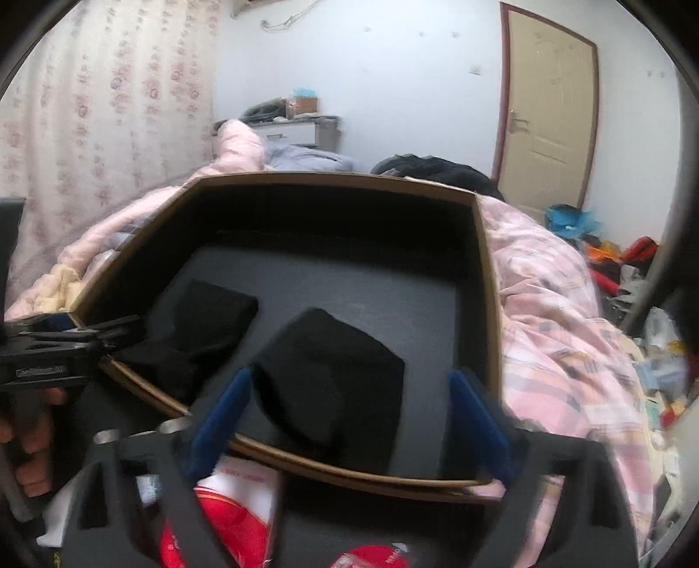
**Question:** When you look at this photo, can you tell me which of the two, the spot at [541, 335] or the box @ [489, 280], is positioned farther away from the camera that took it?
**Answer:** the spot at [541, 335]

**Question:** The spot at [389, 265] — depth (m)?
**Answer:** about 0.263 m

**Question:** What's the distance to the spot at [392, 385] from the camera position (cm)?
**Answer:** about 16.5 cm

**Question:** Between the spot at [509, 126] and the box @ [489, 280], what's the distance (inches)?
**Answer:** about 84.1 in

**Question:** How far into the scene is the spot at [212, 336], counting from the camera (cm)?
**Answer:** about 19.8 cm

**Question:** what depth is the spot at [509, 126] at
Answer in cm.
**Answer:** about 142.6 cm

